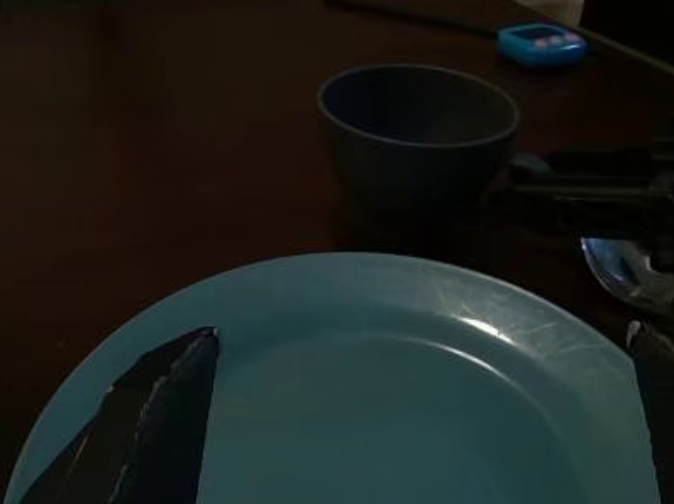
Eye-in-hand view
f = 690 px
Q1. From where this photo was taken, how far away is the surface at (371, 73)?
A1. 36.1 centimetres

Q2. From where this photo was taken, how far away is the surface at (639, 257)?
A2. 30.5 centimetres

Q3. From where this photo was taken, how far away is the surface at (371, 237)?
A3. 33.1 centimetres

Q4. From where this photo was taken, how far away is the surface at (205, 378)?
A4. 10.1 centimetres

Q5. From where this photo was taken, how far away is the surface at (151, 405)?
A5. 8.2 centimetres

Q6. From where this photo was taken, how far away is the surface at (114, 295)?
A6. 29.0 centimetres

